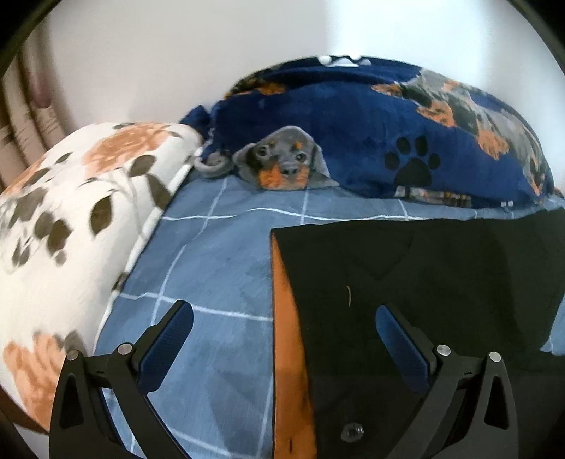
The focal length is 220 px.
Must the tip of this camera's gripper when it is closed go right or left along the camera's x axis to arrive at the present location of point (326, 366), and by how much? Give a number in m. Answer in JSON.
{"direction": "right", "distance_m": 0.030}

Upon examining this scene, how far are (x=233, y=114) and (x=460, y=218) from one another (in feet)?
1.207

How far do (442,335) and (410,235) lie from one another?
0.341 ft

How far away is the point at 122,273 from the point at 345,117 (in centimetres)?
33.2

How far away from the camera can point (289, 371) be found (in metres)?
0.126

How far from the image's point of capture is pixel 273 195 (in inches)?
10.67

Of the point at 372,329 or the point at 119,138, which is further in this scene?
the point at 119,138

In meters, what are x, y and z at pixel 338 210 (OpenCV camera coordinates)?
(0.065, -0.033, 0.249)

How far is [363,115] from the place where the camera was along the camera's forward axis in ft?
0.709

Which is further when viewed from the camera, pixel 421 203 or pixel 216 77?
pixel 216 77

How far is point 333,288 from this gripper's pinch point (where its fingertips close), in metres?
0.048

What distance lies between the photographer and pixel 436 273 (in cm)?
16.2

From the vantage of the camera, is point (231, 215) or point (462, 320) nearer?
point (462, 320)

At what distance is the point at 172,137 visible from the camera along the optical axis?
0.302 m

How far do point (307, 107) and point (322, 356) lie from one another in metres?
0.270

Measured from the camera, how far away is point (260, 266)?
0.693ft

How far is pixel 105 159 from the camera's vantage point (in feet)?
0.796

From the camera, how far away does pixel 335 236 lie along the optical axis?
186mm

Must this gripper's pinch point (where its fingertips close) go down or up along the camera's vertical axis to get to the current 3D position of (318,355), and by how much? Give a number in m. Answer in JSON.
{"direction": "down", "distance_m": 0.045}

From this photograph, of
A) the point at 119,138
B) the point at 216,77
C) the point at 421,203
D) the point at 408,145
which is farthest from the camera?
the point at 216,77

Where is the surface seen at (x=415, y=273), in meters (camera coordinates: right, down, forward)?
(0.117, 0.031, 0.165)

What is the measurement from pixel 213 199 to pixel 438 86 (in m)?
0.406

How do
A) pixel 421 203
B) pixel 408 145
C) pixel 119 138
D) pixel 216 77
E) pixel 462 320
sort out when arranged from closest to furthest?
1. pixel 462 320
2. pixel 408 145
3. pixel 421 203
4. pixel 119 138
5. pixel 216 77

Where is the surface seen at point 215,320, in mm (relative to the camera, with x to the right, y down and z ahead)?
(-61, 74, 179)

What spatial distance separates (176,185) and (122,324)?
0.703 feet

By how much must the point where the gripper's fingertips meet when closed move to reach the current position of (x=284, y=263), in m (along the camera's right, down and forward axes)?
(0.001, -0.015, 0.034)

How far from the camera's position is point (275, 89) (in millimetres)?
289
